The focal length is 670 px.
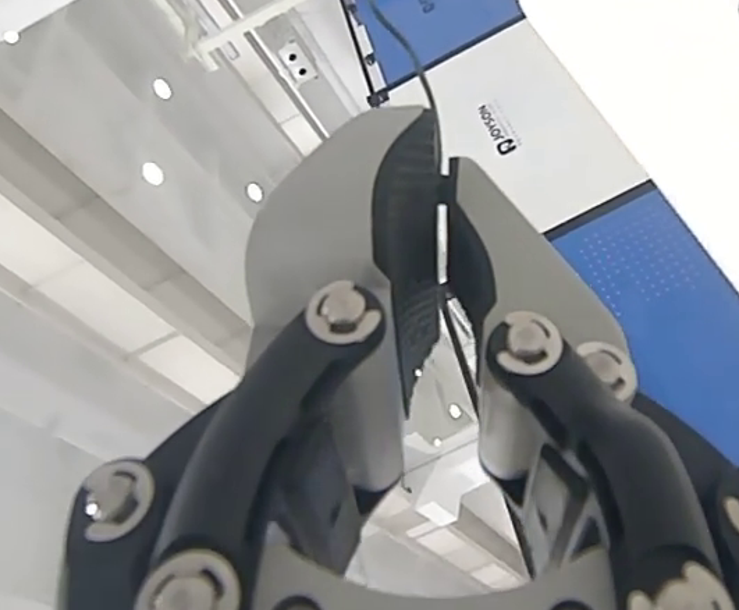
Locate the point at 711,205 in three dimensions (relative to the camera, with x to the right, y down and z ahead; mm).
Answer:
(230, -64, 427)

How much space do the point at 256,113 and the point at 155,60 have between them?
104.0cm

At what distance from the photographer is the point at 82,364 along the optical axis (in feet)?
18.22

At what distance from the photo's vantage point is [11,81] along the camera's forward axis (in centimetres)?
450.8

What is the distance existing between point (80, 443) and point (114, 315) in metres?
0.96

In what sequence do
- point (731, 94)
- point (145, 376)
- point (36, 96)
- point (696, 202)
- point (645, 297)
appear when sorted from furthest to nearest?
point (145, 376), point (36, 96), point (645, 297), point (696, 202), point (731, 94)

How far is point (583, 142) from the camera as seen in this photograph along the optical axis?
271.3cm

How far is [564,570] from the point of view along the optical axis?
7.2cm

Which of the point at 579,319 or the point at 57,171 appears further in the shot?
the point at 57,171

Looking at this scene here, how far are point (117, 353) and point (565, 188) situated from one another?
428.4 centimetres

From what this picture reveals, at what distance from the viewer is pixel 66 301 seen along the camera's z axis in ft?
17.04

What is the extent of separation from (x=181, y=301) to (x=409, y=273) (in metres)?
5.75

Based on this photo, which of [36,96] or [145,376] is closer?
[36,96]

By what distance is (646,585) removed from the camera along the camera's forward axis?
6.7cm

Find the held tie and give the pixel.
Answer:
(405, 42)

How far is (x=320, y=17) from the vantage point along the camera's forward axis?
202.16 inches

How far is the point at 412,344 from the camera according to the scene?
121 mm

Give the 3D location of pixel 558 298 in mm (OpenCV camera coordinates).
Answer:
(28, -1, 100)
